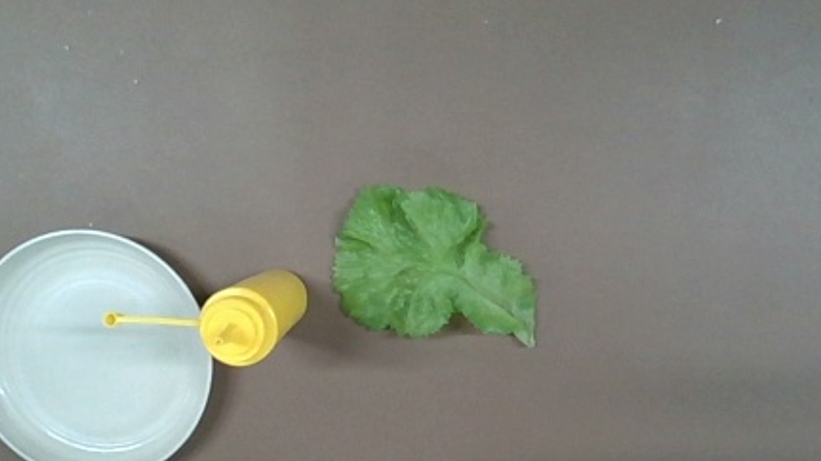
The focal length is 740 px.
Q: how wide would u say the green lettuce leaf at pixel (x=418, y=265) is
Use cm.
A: 14.2 centimeters
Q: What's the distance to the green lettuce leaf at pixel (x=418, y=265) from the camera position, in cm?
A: 55.3 centimeters
